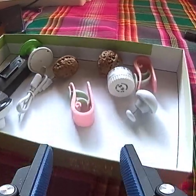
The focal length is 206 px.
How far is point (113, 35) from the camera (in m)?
0.305
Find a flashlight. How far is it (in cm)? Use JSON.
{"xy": [5, 83], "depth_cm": 21.7}
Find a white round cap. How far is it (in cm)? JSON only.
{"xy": [120, 80], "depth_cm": 20.0}
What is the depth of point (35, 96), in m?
0.228
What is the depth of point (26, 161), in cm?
17.4
